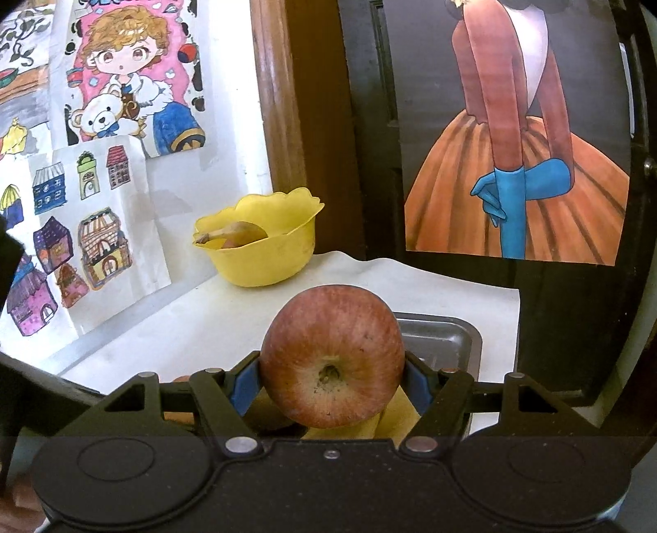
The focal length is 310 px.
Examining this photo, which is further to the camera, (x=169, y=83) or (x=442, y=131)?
(x=442, y=131)

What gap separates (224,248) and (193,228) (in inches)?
4.89

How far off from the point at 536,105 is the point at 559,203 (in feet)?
0.770

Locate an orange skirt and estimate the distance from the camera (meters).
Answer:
(552, 222), 0.589 meters

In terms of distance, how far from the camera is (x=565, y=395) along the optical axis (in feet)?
2.521

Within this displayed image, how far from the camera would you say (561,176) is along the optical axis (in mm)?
532

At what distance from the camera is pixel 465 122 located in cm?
56.7

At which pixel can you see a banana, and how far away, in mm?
(234, 234), 422 mm

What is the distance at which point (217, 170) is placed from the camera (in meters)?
0.527

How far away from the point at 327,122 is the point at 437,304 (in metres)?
0.420

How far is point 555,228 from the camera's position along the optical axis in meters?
0.592

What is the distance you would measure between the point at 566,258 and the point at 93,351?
1001mm

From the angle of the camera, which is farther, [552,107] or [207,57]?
[552,107]

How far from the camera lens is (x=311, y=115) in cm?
51.7

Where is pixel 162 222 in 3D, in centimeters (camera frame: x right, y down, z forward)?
(-27.7, -10.0, 44.7)

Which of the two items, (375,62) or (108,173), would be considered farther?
(375,62)

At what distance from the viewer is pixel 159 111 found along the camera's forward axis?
389 mm

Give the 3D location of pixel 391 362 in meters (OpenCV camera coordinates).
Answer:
(0.023, 0.031, 0.115)

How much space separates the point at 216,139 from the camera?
19.91 inches

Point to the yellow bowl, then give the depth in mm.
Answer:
[263, 250], 409 mm
